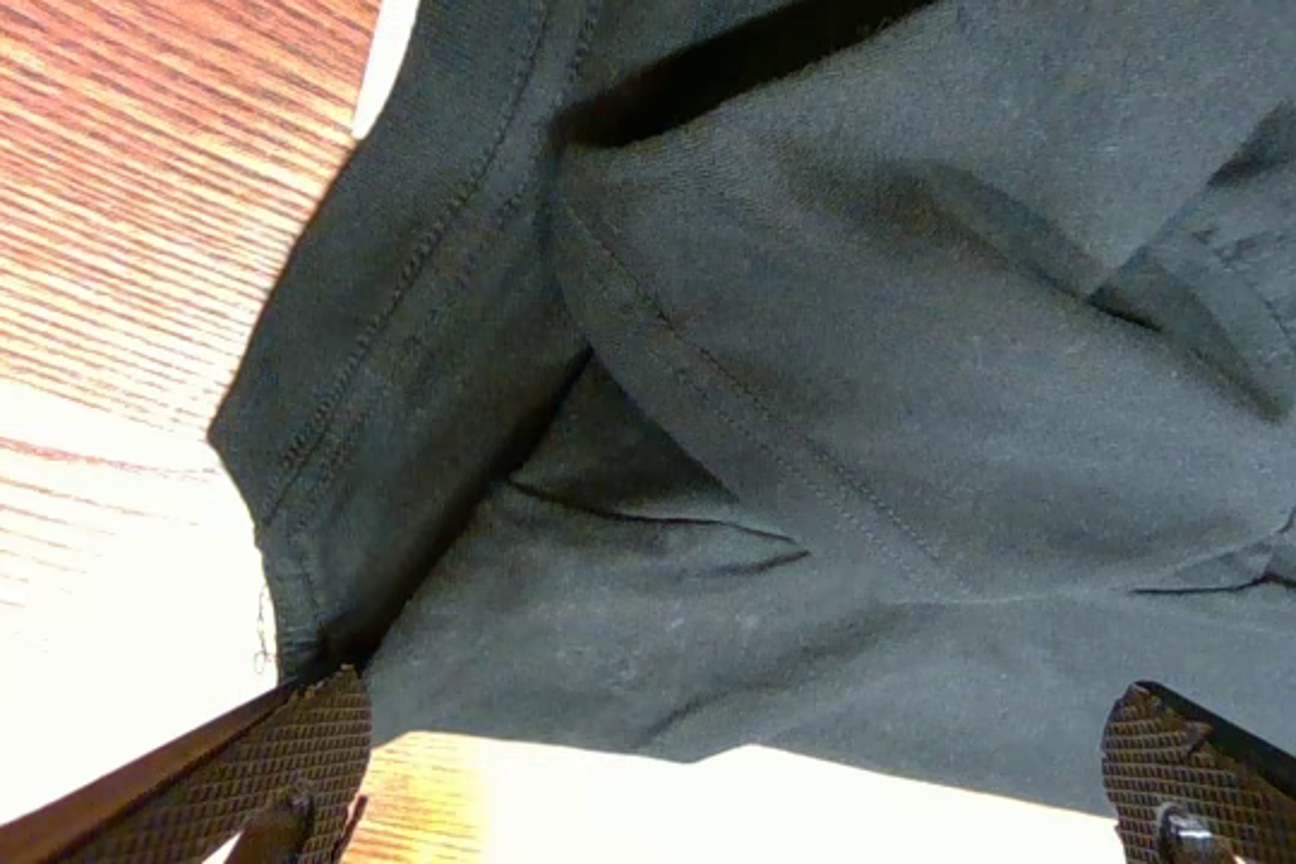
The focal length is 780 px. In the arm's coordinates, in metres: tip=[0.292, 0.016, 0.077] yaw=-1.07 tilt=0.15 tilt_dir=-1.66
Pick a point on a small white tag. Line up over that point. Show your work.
Small white tag: at (385, 46)
Going straight down, the gripper lands at: (691, 392)
Offset right in the image: about -0.049 m
Offset up in the image: about 0.067 m
Image right, in the arm's axes = (cos(yaw), sin(yaw)) = (cos(-1.07), sin(-1.07)) = (0.480, -0.877)
Image up, in the arm's axes = (-sin(yaw), cos(yaw)) = (0.877, 0.480)
Move = offset right * image right + offset up * image up = -0.049 * (0.480, -0.877) + 0.067 * (0.877, 0.480) = (0.035, 0.075) m
Goal = tip + move = (0.292, 0.016) + (0.035, 0.075) = (0.327, 0.091) m
Length of the move = sqrt(0.035^2 + 0.075^2) = 0.083 m
Already lined up (within 0.02 m)? 0.083 >= 0.02, so no
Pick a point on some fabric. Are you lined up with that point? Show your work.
Fabric: at (870, 385)
Going straight down, the gripper lands at: (691, 392)
Offset right in the image: about 0.039 m
Offset up in the image: about 0.000 m
Image right, in the arm's axes = (cos(yaw), sin(yaw)) = (cos(-1.07), sin(-1.07)) = (0.480, -0.877)
Image up, in the arm's axes = (-sin(yaw), cos(yaw)) = (0.877, 0.480)
Move = offset right * image right + offset up * image up = 0.039 * (0.480, -0.877) + 0.000 * (0.877, 0.480) = (0.019, -0.034) m
Goal = tip + move = (0.292, 0.016) + (0.019, -0.034) = (0.311, -0.018) m
Length of the move = sqrt(0.019^2 + (-0.034)^2) = 0.039 m
Lined up (within 0.02 m)? 0.039 >= 0.02, so no
